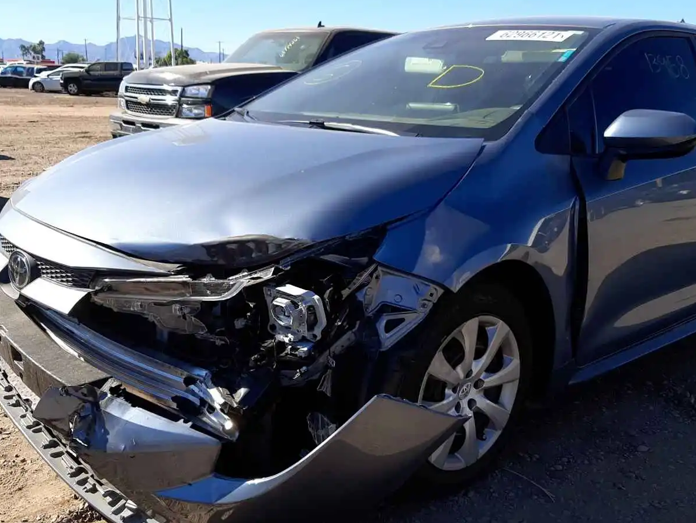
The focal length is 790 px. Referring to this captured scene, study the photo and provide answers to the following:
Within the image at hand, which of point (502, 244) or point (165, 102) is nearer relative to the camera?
point (502, 244)

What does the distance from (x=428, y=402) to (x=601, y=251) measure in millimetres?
1007

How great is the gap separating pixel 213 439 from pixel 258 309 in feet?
1.28

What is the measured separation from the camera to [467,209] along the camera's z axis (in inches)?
99.7

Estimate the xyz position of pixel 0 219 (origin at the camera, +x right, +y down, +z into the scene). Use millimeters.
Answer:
(-1328, -160, 2988)

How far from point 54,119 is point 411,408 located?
1884cm

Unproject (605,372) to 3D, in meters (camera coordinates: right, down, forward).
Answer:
(1.07, 0.46, 3.28)

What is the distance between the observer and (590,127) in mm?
3103

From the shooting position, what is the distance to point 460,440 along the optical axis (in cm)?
277

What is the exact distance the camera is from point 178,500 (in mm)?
2099

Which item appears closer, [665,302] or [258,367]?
[258,367]

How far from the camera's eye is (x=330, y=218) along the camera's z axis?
2.30m

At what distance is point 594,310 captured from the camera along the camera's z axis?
3.08m

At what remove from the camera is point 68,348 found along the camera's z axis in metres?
2.49

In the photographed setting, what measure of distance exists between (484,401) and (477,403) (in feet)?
0.12

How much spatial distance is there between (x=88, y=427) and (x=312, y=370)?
64 centimetres

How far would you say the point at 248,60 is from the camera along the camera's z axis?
1012cm

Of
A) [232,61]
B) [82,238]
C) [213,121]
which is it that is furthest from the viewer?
[232,61]

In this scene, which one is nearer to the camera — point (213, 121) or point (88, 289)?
point (88, 289)

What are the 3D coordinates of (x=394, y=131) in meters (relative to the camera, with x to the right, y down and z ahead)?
(0.18, -0.51, 3.09)

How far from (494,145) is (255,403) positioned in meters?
1.30

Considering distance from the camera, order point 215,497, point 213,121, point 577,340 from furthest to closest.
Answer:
point 213,121 → point 577,340 → point 215,497

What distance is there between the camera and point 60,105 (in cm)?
2657
